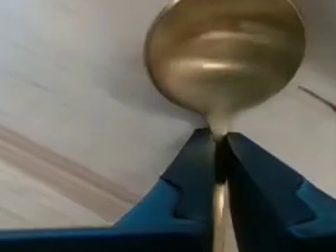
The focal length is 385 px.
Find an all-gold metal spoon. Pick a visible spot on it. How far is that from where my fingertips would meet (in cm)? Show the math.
Where the fingertips would meet: at (229, 146), depth ≈ 10.9 cm
All-gold metal spoon: at (225, 45), depth ≈ 10.3 cm
Forward = object depth - fingertip depth = 10.3 - 10.9 = -0.6 cm
Right of the fingertips ≈ -0.2 cm
Down from the fingertips ≈ -2.8 cm
Distance = √(forward² + right² + down²) = √((-0.6)² + (-0.2)² + (-2.8)²) = 2.9 cm
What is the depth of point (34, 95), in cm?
10.7
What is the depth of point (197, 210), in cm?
6.2
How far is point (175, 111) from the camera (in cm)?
11.0
